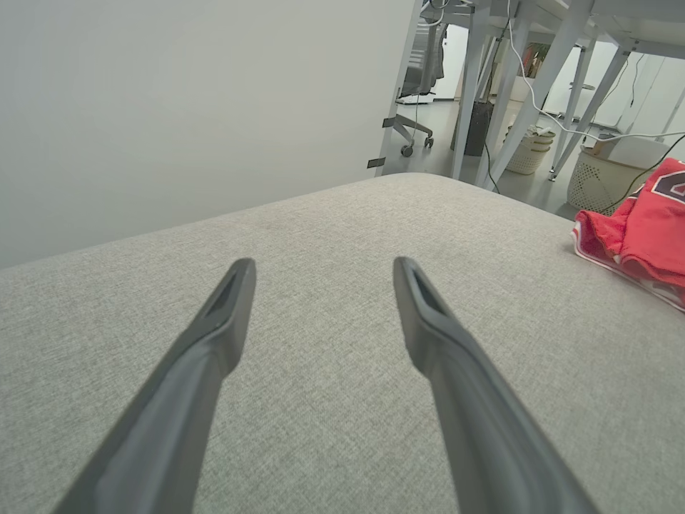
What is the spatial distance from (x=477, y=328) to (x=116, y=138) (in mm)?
456

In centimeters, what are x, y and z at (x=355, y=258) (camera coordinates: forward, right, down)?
(27.9, 1.0, 0.0)

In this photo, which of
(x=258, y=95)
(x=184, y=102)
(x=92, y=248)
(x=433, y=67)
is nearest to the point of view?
(x=92, y=248)

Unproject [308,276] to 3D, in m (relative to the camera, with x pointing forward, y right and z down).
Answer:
(0.247, -0.024, 0.014)

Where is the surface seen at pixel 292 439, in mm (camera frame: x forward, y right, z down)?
(145, -21, 76)

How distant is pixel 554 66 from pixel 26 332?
1218 millimetres

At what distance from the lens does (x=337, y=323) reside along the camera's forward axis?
20.9 centimetres

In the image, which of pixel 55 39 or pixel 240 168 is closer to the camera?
pixel 55 39

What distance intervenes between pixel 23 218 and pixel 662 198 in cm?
68.4

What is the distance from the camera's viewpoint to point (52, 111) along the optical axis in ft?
1.14

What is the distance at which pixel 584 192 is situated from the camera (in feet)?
4.87

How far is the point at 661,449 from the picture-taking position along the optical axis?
18.6 cm

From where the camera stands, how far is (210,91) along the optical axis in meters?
0.47

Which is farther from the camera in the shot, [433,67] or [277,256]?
[433,67]

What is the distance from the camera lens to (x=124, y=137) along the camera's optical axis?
0.41 meters

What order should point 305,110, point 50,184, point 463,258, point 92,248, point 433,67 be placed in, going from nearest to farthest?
point 92,248
point 463,258
point 50,184
point 305,110
point 433,67

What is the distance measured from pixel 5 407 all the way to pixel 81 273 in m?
0.11

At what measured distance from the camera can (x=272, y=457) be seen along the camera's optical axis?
0.449 ft

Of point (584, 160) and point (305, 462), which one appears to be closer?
point (305, 462)

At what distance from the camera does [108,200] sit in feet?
1.43

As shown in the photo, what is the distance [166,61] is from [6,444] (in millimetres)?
441

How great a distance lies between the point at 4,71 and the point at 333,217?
36.8cm

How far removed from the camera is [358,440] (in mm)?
151
